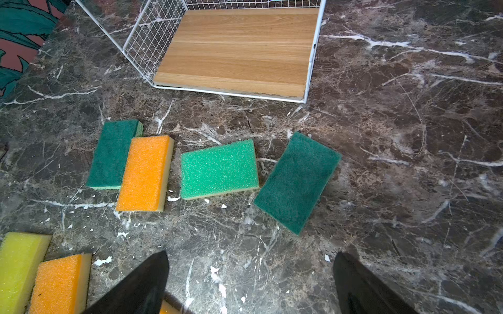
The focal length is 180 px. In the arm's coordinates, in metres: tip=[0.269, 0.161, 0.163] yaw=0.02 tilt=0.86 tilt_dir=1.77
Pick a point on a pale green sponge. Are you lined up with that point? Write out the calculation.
Pale green sponge: at (219, 168)
Where the gripper would land if it went straight down: (271, 247)
Error right in the image ≈ -0.070 m
Error up in the image ≈ 0.101 m
Image right, in the arm's axes = (cos(yaw), sin(yaw)) = (cos(0.02), sin(0.02)) = (1.000, 0.020)
Image up, in the arm's axes = (-sin(yaw), cos(yaw)) = (-0.020, 1.000)
Move = error right × image right + error up × image up = -0.070 × (1.000, 0.020) + 0.101 × (-0.020, 1.000) = (-0.072, 0.100) m
Goal = tip + move = (0.269, 0.161) + (-0.072, 0.100) = (0.197, 0.261) m
Length of the move = √((-0.072)² + 0.100²) = 0.123 m
Lined up (within 0.02 m)? 0.123 ≥ 0.02, so no
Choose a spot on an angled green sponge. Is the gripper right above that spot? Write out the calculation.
Angled green sponge: at (296, 182)
Where the gripper would land if it went straight down: (271, 247)
Error right in the image ≈ 0.040 m
Error up in the image ≈ 0.075 m
Image right, in the arm's axes = (cos(yaw), sin(yaw)) = (cos(0.02), sin(0.02)) = (1.000, 0.020)
Image up, in the arm's axes = (-sin(yaw), cos(yaw)) = (-0.020, 1.000)
Move = error right × image right + error up × image up = 0.040 × (1.000, 0.020) + 0.075 × (-0.020, 1.000) = (0.038, 0.076) m
Goal = tip + move = (0.269, 0.161) + (0.038, 0.076) = (0.307, 0.237) m
Length of the move = √(0.038² + 0.076²) = 0.085 m
Lined up (within 0.02 m)? 0.085 ≥ 0.02, so no
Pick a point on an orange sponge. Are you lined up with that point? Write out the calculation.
Orange sponge: at (145, 173)
Where the gripper would land if it went straight down: (271, 247)
Error right in the image ≈ -0.192 m
Error up in the image ≈ 0.103 m
Image right, in the arm's axes = (cos(yaw), sin(yaw)) = (cos(0.02), sin(0.02)) = (1.000, 0.020)
Image up, in the arm's axes = (-sin(yaw), cos(yaw)) = (-0.020, 1.000)
Move = error right × image right + error up × image up = -0.192 × (1.000, 0.020) + 0.103 × (-0.020, 1.000) = (-0.194, 0.099) m
Goal = tip + move = (0.269, 0.161) + (-0.194, 0.099) = (0.075, 0.260) m
Length of the move = √((-0.194)² + 0.099²) = 0.218 m
Lined up (within 0.02 m)? 0.218 ≥ 0.02, so no
